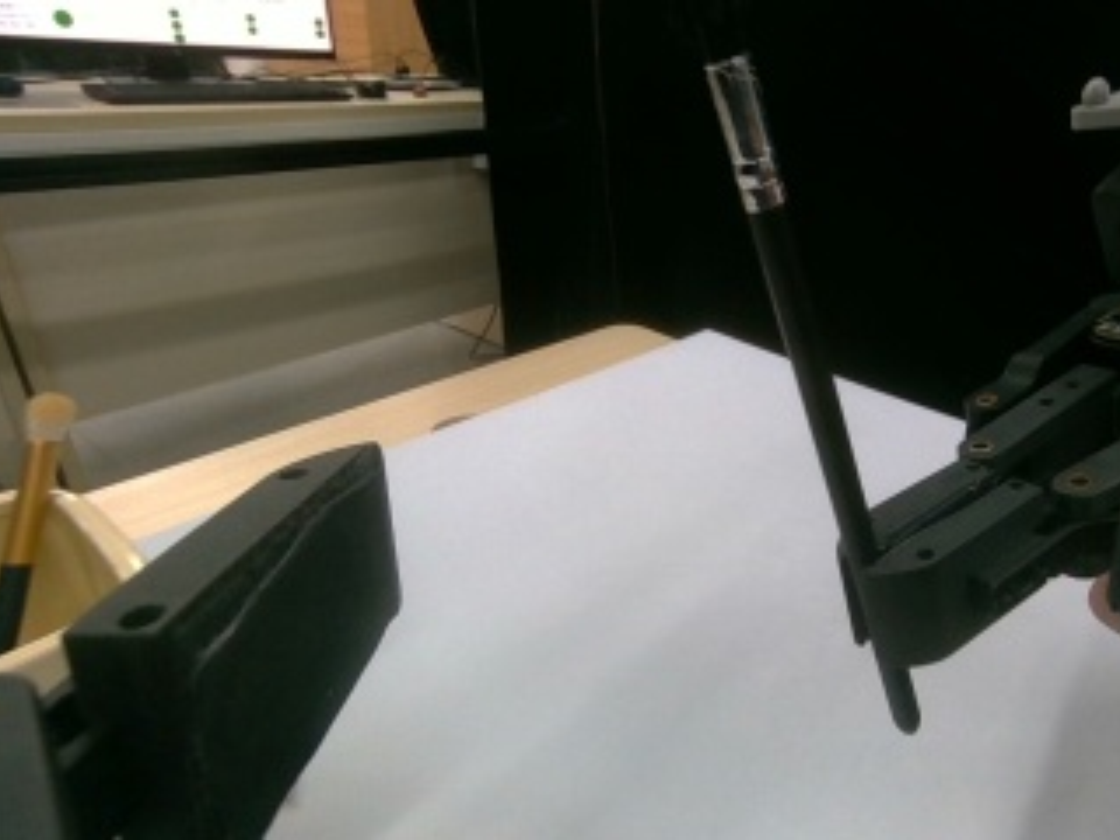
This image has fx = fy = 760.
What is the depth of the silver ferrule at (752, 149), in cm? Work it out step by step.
Actual size ≈ 2.0 cm
Edge pixels: (726, 59), (769, 207)
Size in pixels = √((769 − 726)² + (207 − 59)²) = 154 px
Distance from the camera = focal length × actual size / size in pixels = 760 × 2.0 / 154 = 9.9 cm
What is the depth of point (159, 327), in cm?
132.6
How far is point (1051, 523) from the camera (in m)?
0.14
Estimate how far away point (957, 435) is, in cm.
52.8
